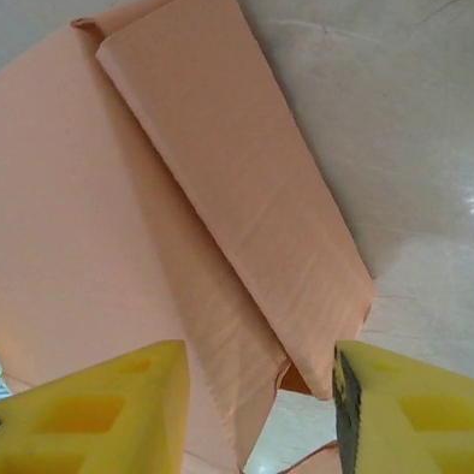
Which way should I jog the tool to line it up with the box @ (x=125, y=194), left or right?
Left
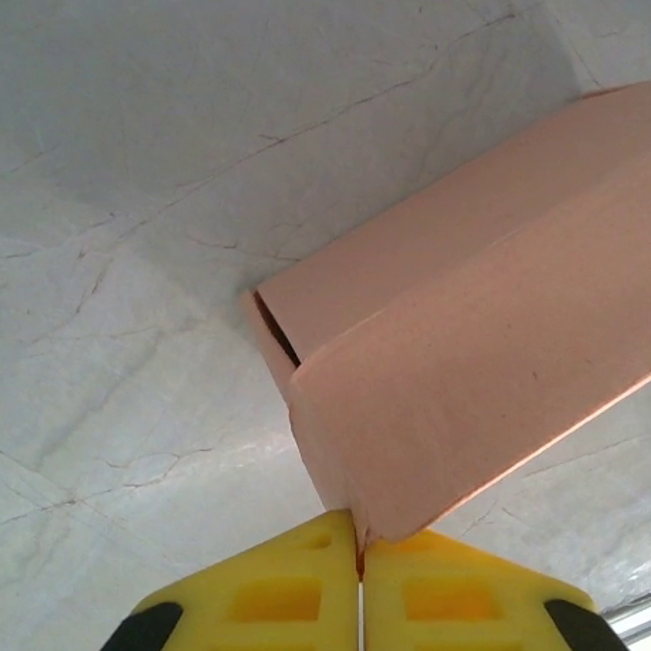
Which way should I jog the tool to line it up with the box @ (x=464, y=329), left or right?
Right
